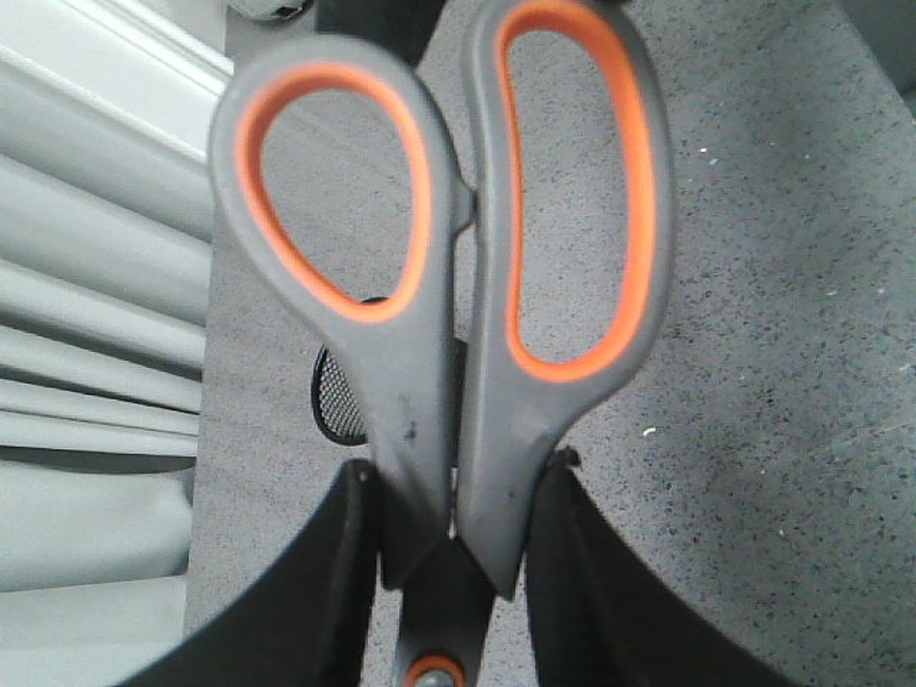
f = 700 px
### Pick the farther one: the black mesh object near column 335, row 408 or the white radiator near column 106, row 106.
The white radiator.

